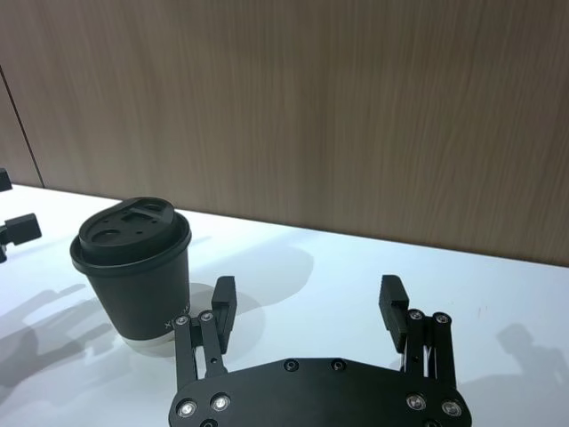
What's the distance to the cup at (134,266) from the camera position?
Close to 0.242 m.
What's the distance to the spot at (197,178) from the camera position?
Close to 0.487 m.
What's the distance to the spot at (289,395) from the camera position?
Close to 0.108 m.
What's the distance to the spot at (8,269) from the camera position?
Close to 0.401 m.
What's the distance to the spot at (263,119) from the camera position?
Close to 0.415 m.
